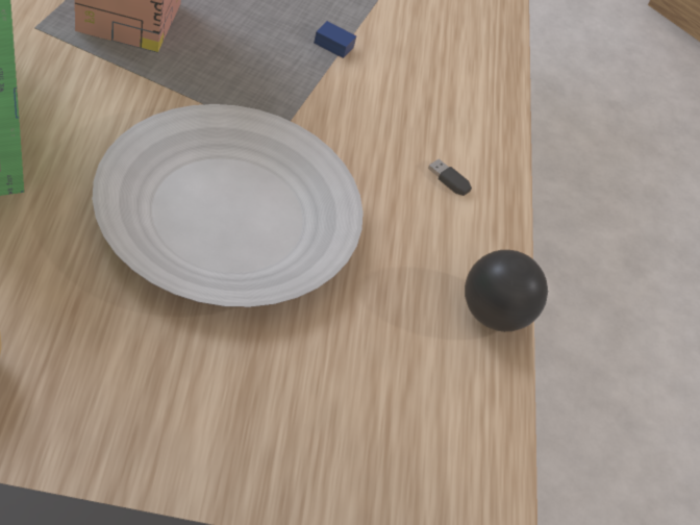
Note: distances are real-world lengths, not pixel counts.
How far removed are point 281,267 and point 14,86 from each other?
8.27 inches

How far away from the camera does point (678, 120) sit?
241.3cm

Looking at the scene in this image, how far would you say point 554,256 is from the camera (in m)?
2.045

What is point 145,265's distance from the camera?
65.6cm

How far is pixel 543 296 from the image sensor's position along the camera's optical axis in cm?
67.3

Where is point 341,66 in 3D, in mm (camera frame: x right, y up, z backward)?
(-8, 167, -851)

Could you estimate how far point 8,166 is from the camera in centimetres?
67.0

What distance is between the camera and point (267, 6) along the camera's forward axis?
0.880m

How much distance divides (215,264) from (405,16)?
35.1cm

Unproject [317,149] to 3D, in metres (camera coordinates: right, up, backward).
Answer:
(-0.025, 0.085, -0.754)

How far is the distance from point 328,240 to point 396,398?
0.416ft

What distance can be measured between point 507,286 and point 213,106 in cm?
26.5

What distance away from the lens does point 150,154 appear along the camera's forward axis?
72.6cm

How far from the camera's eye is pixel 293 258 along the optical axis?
0.699 metres

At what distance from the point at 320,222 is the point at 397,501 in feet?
0.705

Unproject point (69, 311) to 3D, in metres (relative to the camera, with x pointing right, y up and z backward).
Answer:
(-0.181, -0.032, -0.642)

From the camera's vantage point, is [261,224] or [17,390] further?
[261,224]

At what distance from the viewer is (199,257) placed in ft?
2.250

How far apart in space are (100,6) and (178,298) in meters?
0.269
